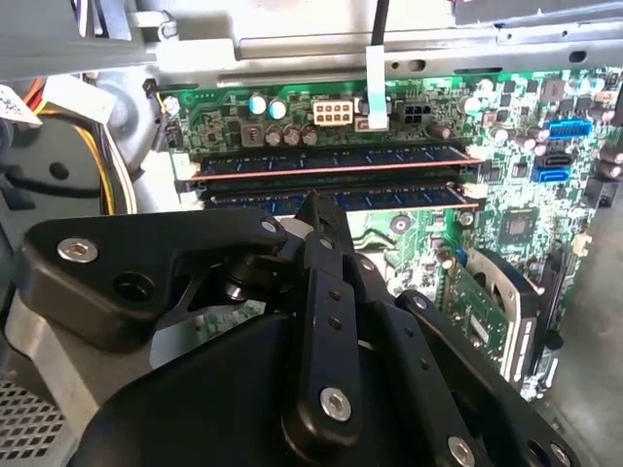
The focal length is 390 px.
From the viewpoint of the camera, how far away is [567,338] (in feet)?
0.881

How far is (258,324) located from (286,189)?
0.419 feet

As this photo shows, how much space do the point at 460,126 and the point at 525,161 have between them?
45 millimetres

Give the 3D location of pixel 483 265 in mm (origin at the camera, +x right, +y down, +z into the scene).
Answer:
(91, 17, 201)

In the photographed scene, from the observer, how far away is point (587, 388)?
254 mm

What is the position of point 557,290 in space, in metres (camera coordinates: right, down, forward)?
(0.155, 0.036, 0.240)

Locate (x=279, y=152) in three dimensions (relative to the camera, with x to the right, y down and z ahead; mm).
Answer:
(-15, -41, 194)

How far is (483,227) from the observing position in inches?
9.06

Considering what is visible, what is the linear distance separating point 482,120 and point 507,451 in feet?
0.554

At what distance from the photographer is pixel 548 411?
293 mm

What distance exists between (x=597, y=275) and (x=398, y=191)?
14.7 cm

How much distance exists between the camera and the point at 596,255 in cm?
23.6

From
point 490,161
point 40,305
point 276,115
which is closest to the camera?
point 40,305

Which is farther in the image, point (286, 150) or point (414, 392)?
point (286, 150)

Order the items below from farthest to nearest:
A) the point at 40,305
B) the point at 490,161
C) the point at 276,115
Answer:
the point at 490,161 → the point at 276,115 → the point at 40,305

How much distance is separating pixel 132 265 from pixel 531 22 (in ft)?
0.542

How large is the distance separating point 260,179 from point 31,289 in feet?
0.453

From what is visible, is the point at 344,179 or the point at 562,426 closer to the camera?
the point at 344,179

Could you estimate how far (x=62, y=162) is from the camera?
0.208 meters

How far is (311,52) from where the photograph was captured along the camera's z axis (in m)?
0.196

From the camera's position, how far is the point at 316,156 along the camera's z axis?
18.9cm

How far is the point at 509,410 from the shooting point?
0.275ft
